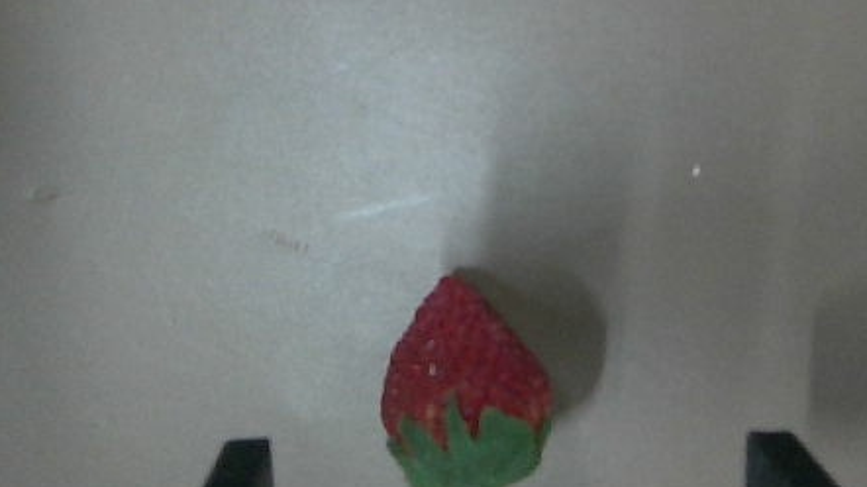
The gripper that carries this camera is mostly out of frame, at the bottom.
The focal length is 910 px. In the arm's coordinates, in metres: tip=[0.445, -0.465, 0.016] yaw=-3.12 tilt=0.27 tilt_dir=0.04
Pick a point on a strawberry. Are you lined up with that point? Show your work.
Strawberry: at (465, 397)
Going straight down, the gripper lands at: (504, 468)
Offset right in the image ~ -0.006 m
Offset up in the image ~ 0.014 m
Image right, in the arm's axes = (cos(yaw), sin(yaw)) = (cos(-3.12), sin(-3.12)) = (-1.000, -0.022)
Image up, in the arm's axes = (-sin(yaw), cos(yaw)) = (0.022, -1.000)
Move = offset right * image right + offset up * image up = -0.006 * (-1.000, -0.022) + 0.014 * (0.022, -1.000) = (0.006, -0.014) m
Target = tip + move = (0.445, -0.465) + (0.006, -0.014) = (0.451, -0.479) m
Distance to move = sqrt(0.006**2 + (-0.014)**2) = 0.015 m
Lined up (within 0.02 m)? 0.015 < 0.02, so yes
